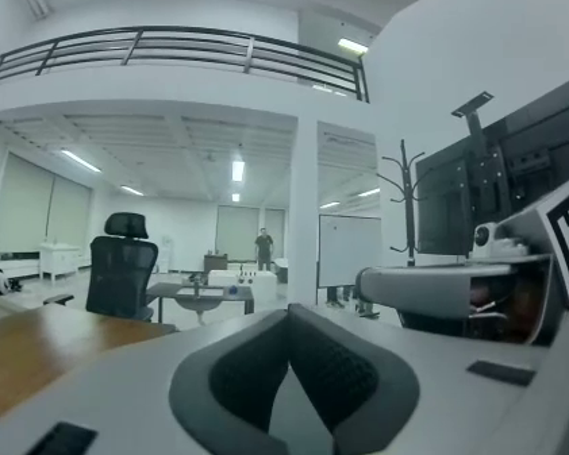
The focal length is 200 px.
hey which is further back, the spot at pixel (327, 238) or the spot at pixel (310, 31)
Reply in plain English.
Answer:
Of the spot at pixel (327, 238) and the spot at pixel (310, 31), the one with the larger depth is the spot at pixel (310, 31).
The spot at pixel (281, 101) to the spot at pixel (327, 238), how far in meters? Reply in plain English.
Answer:
The spot at pixel (281, 101) and the spot at pixel (327, 238) are 1.58 metres apart.
How far away from the viewer does the spot at pixel (429, 230) sit in meters? Reply in plain English.
Answer:
The spot at pixel (429, 230) is at a depth of 1.23 metres.
The spot at pixel (457, 189) vs the spot at pixel (104, 241): is the first one nearer the camera?
Answer:
yes
Give me the depth of the spot at pixel (281, 101). (Unit: meters) Reply in plain English.
Answer:
Seen from the camera, the spot at pixel (281, 101) lies at a depth of 1.84 metres.
